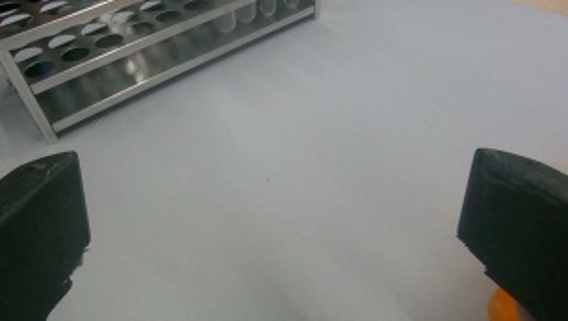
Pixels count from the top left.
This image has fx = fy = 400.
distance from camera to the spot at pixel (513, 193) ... 3.2 inches
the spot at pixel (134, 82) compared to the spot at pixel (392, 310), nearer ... the spot at pixel (392, 310)
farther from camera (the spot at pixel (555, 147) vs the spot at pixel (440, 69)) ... the spot at pixel (440, 69)
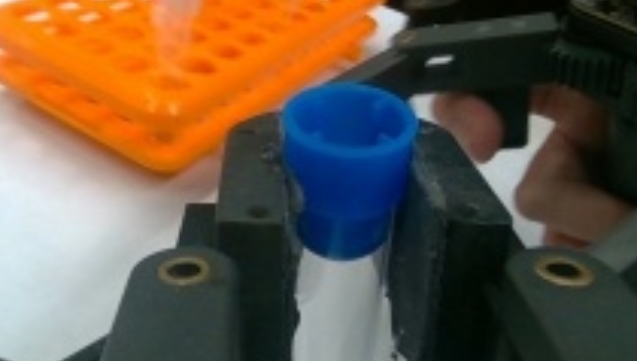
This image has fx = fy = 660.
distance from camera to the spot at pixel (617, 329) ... 2.5 inches
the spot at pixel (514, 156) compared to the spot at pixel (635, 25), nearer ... the spot at pixel (635, 25)
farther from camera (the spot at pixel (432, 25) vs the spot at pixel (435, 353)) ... the spot at pixel (432, 25)
